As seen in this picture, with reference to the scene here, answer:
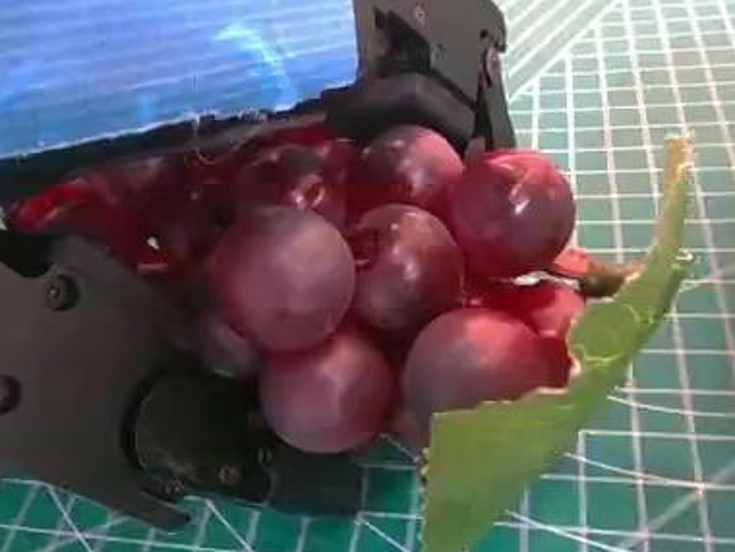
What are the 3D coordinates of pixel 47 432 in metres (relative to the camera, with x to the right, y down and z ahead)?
(-0.035, 0.017, 0.082)

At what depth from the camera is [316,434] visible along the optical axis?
0.098m

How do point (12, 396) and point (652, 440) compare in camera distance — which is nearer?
point (12, 396)

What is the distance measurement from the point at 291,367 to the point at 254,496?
0.020 metres

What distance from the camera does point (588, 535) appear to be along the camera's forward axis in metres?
0.127

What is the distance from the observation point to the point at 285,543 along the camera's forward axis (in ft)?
0.442

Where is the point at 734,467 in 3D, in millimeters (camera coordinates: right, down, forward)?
(63, 33, 132)

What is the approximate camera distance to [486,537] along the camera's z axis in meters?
0.129

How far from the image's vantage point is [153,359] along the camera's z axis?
0.092 metres

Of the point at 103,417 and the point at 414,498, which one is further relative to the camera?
the point at 414,498

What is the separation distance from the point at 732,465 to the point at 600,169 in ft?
0.292

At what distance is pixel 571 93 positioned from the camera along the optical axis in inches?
8.92

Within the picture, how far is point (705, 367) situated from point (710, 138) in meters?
0.079

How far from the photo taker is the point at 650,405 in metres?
0.143

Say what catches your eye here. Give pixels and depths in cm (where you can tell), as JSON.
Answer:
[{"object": "green leaf", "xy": [548, 401]}, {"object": "grapes", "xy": [374, 276], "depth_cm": 10.5}]

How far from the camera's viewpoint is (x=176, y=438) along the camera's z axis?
0.094 metres

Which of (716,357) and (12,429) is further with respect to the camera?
(716,357)

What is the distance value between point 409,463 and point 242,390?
51 mm
